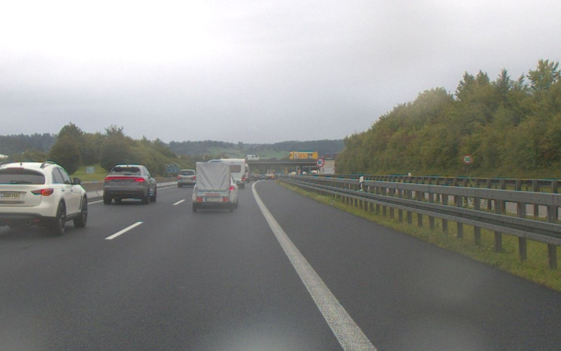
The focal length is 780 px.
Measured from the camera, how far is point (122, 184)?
3407cm

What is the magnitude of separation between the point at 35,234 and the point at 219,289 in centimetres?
818

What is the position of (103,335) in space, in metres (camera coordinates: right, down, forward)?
(-1.63, 1.41, 7.21)

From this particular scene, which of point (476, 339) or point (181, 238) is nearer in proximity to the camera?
point (476, 339)

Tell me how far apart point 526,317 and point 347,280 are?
3.14 metres

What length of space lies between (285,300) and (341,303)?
0.66 metres

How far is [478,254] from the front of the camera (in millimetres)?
14749

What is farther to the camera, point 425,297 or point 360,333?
point 425,297

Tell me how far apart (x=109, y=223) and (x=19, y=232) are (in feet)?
18.3

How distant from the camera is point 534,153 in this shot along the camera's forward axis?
2299 inches

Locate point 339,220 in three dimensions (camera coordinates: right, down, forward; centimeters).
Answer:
(183, 135, 2450)

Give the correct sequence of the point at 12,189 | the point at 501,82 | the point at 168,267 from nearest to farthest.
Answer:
1. the point at 168,267
2. the point at 12,189
3. the point at 501,82

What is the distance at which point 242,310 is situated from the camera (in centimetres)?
845

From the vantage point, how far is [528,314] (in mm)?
8731

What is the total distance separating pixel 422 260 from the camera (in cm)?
1393

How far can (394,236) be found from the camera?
18817 mm

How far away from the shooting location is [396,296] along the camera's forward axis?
976cm

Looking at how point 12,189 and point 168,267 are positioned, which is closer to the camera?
point 168,267

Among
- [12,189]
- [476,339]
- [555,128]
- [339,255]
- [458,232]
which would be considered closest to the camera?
[476,339]

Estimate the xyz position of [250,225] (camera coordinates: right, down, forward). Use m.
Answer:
(-0.86, 1.33, 22.03)

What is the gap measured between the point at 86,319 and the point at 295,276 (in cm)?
402

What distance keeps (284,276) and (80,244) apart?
5824mm

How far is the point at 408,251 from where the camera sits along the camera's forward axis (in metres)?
15.2
